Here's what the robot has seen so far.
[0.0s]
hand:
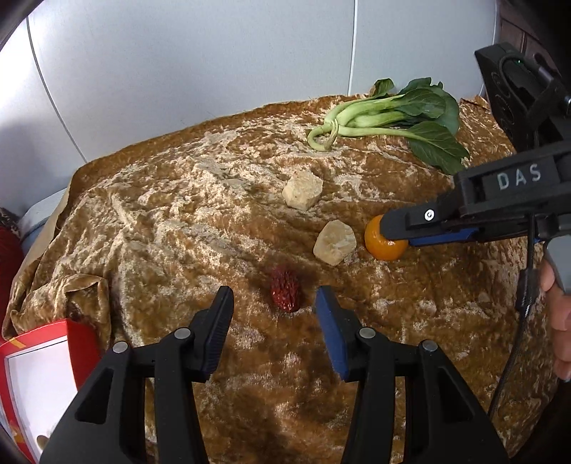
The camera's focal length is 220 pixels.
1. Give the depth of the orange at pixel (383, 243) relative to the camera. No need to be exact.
Approximately 5 inches
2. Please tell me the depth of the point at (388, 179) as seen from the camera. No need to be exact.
Approximately 7 inches
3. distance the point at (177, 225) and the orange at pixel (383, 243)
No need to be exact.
Approximately 6 inches
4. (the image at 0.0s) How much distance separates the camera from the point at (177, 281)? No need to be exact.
Approximately 6 inches
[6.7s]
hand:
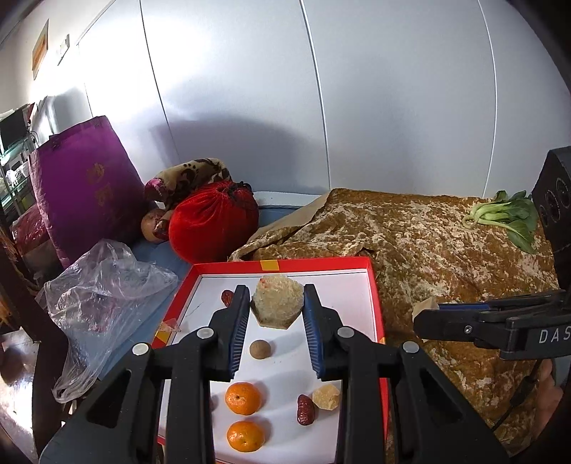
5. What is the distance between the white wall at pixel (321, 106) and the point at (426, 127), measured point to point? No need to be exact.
Approximately 8 inches
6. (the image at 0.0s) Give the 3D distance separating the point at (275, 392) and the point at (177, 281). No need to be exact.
Approximately 4 inches
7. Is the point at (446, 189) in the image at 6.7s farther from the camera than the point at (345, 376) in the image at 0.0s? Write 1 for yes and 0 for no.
1
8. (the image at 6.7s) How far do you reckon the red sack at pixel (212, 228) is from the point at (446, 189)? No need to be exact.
Approximately 19 inches
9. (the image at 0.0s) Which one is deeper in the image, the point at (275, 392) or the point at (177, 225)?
The point at (177, 225)
